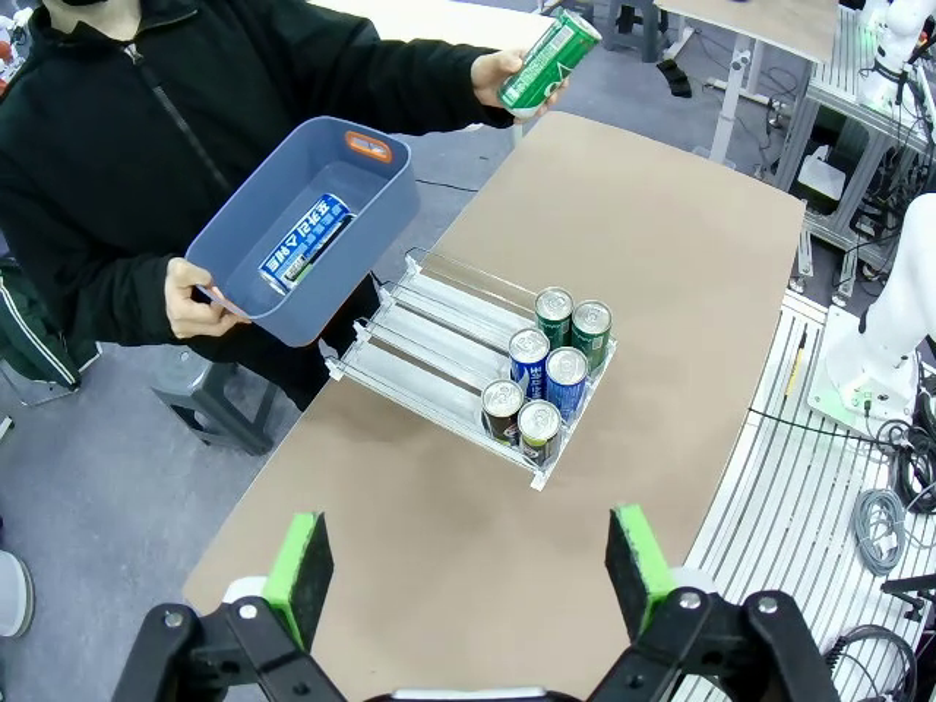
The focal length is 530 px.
the dark can at pixel 502,398 - width ... 4.5 cm
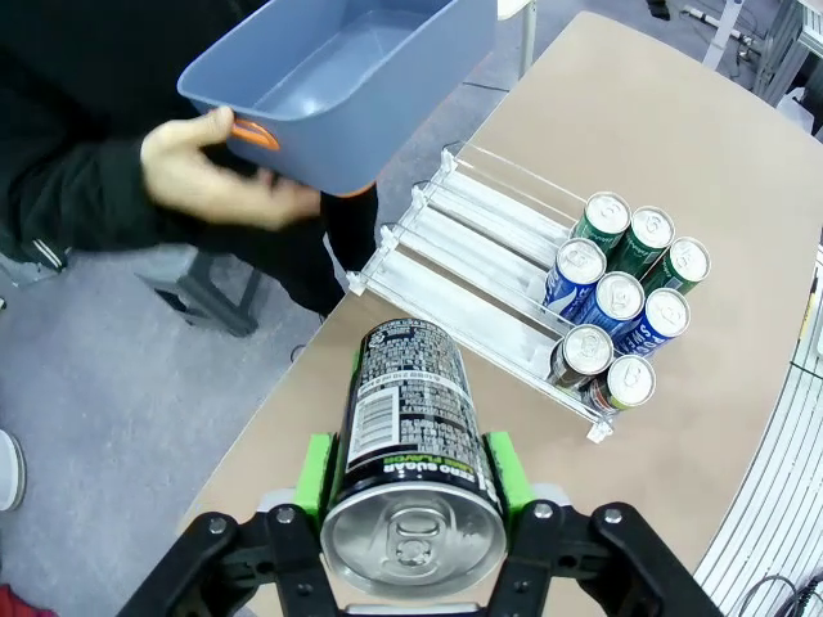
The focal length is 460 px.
the dark cylindrical can at pixel 584,354 - width ... 4.9 cm
